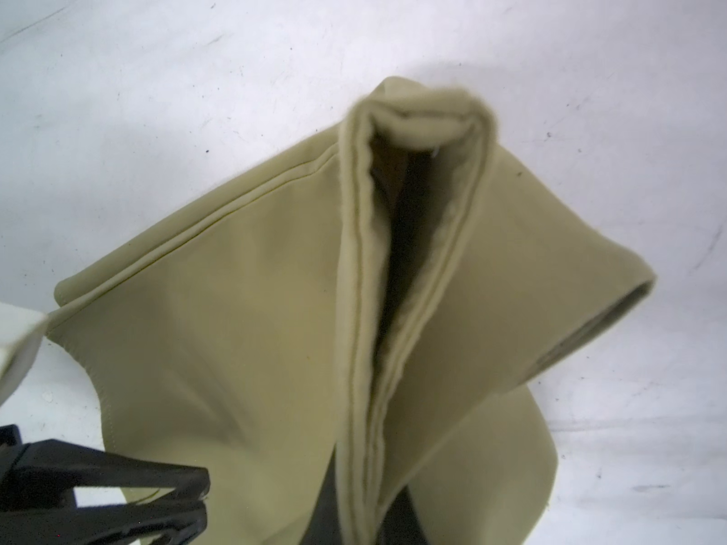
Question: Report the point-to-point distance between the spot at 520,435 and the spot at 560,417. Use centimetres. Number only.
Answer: 2

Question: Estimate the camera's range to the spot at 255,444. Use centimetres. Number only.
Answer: 20

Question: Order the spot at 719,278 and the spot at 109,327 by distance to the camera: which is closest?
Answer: spot at 719,278

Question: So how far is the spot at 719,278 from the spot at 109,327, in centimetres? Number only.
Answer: 37

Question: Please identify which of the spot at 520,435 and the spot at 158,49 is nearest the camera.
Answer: spot at 520,435

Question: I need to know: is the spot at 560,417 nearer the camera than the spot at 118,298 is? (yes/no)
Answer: Yes.

